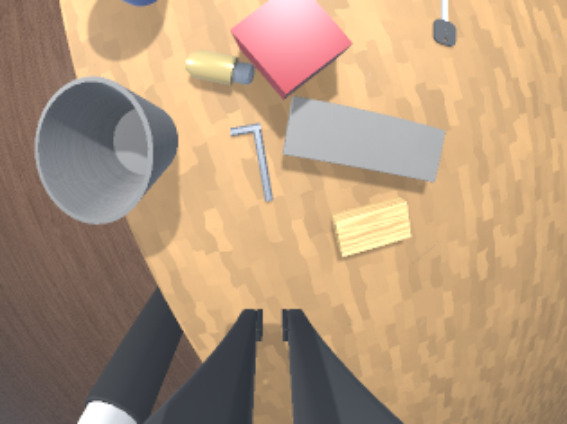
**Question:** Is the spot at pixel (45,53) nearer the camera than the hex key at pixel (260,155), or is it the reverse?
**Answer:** The hex key at pixel (260,155).

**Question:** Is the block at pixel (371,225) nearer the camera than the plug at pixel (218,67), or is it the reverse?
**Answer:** The plug.

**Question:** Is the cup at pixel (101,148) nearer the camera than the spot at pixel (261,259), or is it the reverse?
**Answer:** The cup at pixel (101,148).

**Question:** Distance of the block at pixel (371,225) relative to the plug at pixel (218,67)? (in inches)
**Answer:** About 6.4 inches.

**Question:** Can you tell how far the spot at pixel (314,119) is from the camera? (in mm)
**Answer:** About 204 millimeters.

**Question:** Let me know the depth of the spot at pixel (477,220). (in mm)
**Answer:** About 255 millimeters.

